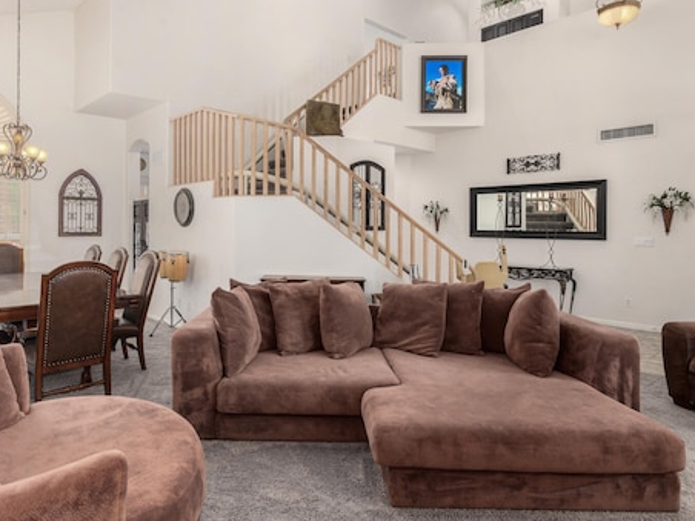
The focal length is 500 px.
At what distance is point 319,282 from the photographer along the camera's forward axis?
3346mm

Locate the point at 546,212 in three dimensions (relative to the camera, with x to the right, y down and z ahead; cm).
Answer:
(280, -69, 736)

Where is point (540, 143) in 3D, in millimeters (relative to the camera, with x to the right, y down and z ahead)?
(2750, -1696, 7397)

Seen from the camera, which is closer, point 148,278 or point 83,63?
point 148,278

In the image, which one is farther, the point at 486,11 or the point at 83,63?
the point at 486,11

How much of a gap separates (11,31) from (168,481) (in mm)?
6784

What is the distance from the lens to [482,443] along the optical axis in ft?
7.10

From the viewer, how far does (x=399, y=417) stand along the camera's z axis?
2.24 m

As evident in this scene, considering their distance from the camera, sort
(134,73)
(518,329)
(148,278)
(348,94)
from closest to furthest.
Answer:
(518,329) < (148,278) < (134,73) < (348,94)

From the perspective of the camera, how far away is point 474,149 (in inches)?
320

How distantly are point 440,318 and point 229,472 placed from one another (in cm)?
161

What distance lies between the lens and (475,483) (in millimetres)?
2214

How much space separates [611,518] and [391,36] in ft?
29.0

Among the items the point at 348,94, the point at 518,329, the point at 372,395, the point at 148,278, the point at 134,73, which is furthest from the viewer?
the point at 348,94

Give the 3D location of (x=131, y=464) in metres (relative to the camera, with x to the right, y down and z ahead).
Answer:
(-0.67, 0.63, 1.52)

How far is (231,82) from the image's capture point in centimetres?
678

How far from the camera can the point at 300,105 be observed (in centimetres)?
756

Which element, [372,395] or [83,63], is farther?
[83,63]

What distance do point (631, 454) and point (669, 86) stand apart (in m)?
5.68

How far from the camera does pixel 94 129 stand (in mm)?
6673

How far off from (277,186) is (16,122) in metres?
3.53

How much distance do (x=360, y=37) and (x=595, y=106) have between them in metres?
3.82

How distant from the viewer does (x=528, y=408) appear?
2.38 m
